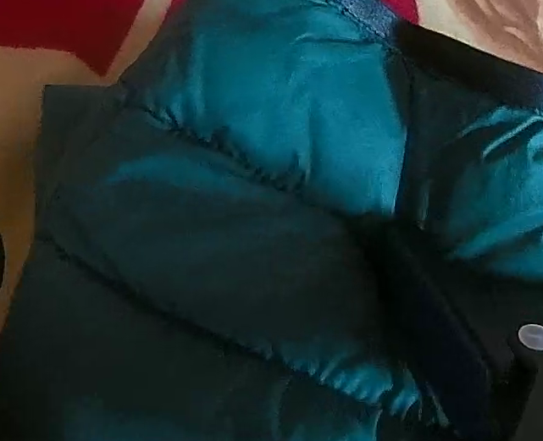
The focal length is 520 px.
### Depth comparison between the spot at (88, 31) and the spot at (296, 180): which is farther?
the spot at (88, 31)

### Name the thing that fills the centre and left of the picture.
A teal quilted puffer jacket

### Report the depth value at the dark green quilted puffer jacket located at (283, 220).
11.7cm

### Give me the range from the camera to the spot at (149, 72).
11.8cm

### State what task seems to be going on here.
Someone or a robot seems to be handling a padded garment laid out flat, perhaps to fold it.

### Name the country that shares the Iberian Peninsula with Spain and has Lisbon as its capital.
The country is Portugal.

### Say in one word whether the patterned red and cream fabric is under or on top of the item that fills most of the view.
Under

